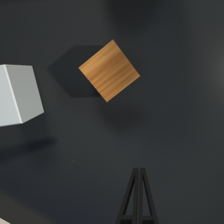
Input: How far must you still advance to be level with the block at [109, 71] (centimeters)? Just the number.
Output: 4.5
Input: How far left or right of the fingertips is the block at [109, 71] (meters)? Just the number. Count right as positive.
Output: -0.021
